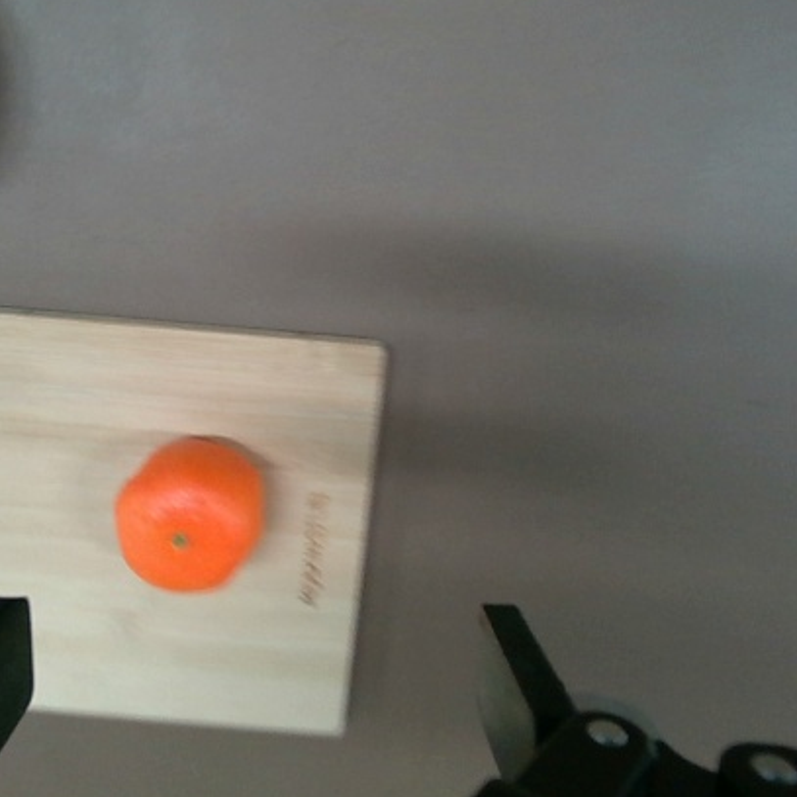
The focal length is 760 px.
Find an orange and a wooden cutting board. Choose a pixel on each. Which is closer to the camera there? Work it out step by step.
Orange: at (190, 508), depth ≈ 35.5 cm
Wooden cutting board: at (26, 414), depth ≈ 40.1 cm
Compare the depths: 35.5 < 40.1
Closer: orange
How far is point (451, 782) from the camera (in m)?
0.473
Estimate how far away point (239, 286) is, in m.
0.396
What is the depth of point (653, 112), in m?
0.373
